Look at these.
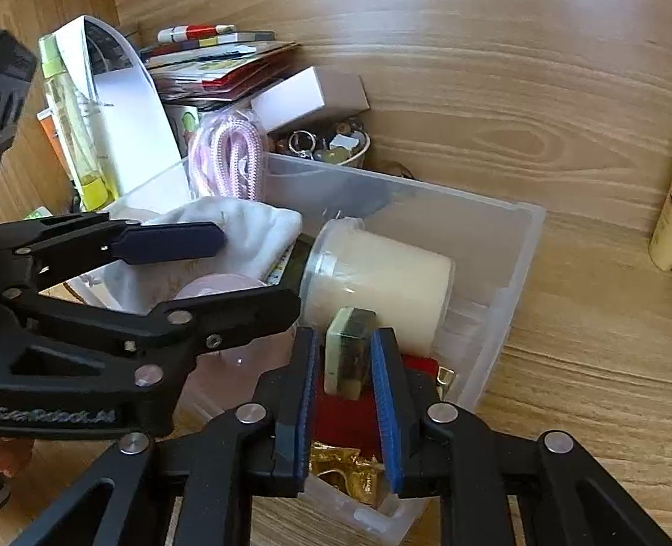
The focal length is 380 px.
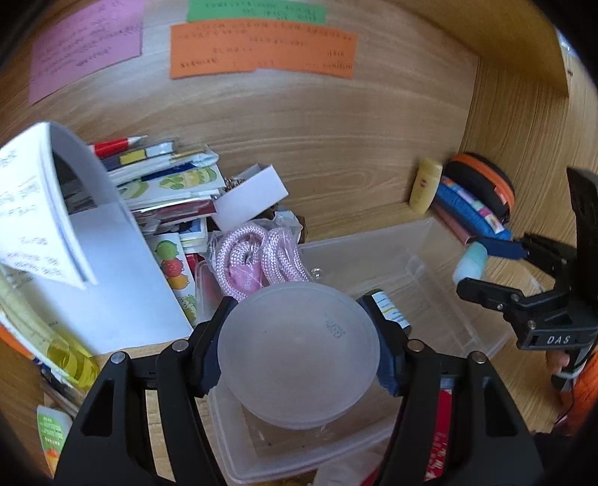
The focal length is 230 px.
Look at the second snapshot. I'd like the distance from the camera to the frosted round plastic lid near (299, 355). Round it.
0.08 m

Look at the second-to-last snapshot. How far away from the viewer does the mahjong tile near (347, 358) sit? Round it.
0.15 m

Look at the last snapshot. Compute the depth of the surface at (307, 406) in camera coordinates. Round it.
0.06 m

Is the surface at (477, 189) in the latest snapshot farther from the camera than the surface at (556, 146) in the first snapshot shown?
yes

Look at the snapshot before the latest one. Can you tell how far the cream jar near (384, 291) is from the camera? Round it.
0.17 m

